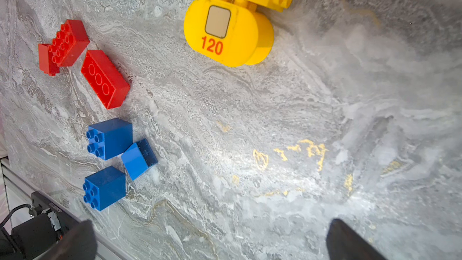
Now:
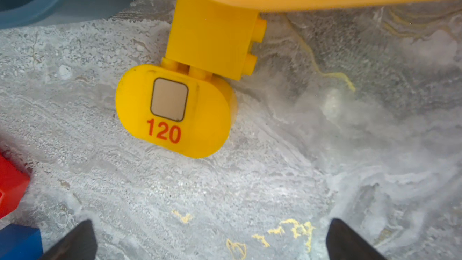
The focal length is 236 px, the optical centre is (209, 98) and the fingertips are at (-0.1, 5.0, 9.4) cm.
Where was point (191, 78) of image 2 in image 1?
[234, 5]
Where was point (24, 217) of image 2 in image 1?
[124, 114]
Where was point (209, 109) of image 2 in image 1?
[243, 29]
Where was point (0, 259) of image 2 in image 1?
[109, 132]
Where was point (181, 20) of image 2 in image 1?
out of view
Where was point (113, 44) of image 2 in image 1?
out of view
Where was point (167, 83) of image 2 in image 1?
[217, 9]
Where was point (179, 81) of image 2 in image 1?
[225, 7]
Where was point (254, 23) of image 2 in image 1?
out of view
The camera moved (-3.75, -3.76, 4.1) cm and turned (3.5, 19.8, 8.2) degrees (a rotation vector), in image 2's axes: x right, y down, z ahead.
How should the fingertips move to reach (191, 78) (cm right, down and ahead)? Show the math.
Same point in image 1: (234, 5)
Lens distortion: small, but non-square pixels can throw off triangulation
Estimated depth ≈ 11.6 cm
Right of the camera = (x − centre x) × depth / focal length = (191 − 209) × 11.6 / 236 = -0.9 cm
Down from the camera = (y − centre y) × depth / focal length = (78 − 98) × 11.6 / 236 = -1.0 cm
Offset = (right, down, depth) − fingertips = (-0.9, -1.0, 11.6) − (-0.1, 5.0, 9.4) = (-0.8, -6.0, 2.2) cm
Between the fingers? no
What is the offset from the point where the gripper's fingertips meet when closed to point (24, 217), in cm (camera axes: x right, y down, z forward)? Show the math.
Same point in image 1: (124, 114)
Lens distortion: small, but non-square pixels can throw off triangulation
Estimated depth ≈ 20.0 cm
Right of the camera ≈ -15.7 cm
Down from the camera ≈ 9.4 cm
Offset = (right, down, depth) − fingertips = (-15.7, 9.4, 20.0) − (-0.1, 5.0, 9.4) = (-15.6, 4.4, 10.6) cm
Between the fingers? no
